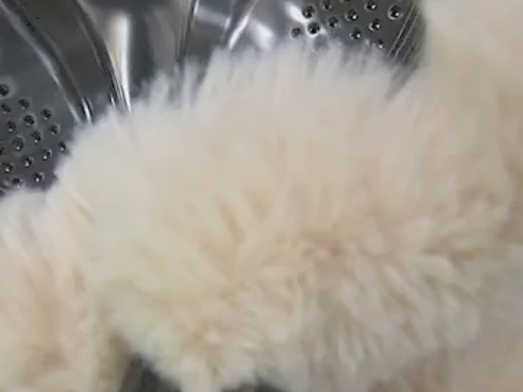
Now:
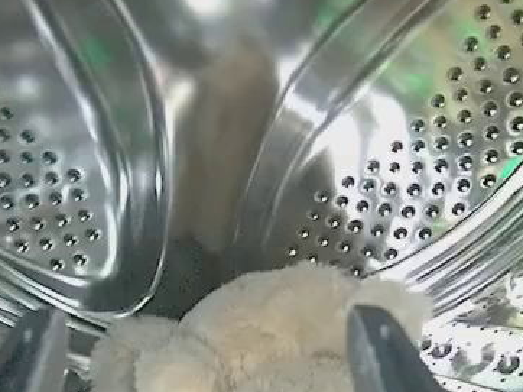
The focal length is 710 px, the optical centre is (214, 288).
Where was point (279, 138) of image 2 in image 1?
[198, 45]
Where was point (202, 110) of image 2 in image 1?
[133, 38]
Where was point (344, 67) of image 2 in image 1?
out of view
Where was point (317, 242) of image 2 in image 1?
hidden
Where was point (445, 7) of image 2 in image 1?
out of view
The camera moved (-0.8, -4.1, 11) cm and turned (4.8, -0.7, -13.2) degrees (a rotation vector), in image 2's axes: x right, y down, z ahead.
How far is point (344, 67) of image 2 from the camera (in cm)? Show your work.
Match in image 1: out of view, so can't triangulate
Depth by eye ≈ 45.3 cm
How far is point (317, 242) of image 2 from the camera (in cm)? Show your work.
Match in image 1: hidden, so can't triangulate
Depth by eye ≈ 50.4 cm
